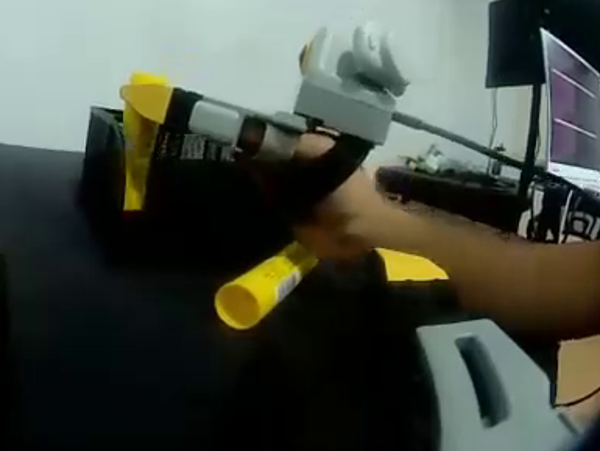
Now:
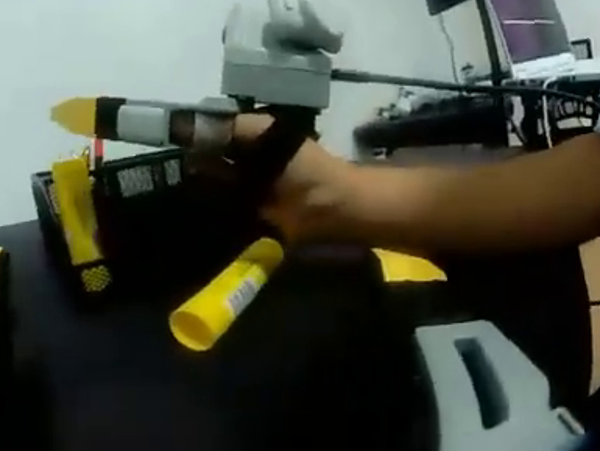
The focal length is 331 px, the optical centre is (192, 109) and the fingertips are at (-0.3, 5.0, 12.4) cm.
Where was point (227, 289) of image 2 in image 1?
[280, 275]
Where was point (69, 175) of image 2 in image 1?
[139, 119]
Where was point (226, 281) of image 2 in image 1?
[281, 268]
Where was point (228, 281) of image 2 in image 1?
[282, 269]
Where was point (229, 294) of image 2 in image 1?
[280, 281]
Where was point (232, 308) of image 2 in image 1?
[277, 295]
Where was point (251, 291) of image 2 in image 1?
[292, 284]
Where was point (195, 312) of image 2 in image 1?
[248, 291]
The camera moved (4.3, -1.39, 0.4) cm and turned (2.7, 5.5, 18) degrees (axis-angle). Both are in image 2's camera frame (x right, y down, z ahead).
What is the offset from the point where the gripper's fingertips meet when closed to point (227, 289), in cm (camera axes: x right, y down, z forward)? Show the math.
Match in image 1: (280, 275)
Lens distortion: too large to triangulate
Depth by eye ≈ 17.3 cm
Right of the camera ≈ 2.1 cm
Down from the camera ≈ 10.5 cm
From the fingertips = (right, down, depth) − fingertips = (2.1, 10.5, 17.3) − (-0.3, 5.0, 12.4) = (2.4, 5.5, 4.9) cm
Between the fingers? no
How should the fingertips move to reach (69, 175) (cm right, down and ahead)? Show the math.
Match in image 1: (139, 119)
Lens distortion: too large to triangulate
Depth by eye ≈ 23.8 cm
Right of the camera ≈ -9.4 cm
Down from the camera ≈ 5.1 cm
From the fingertips = (right, down, depth) − fingertips = (-9.4, 5.1, 23.8) − (-0.3, 5.0, 12.4) = (-9.1, 0.1, 11.4) cm
Between the fingers? no
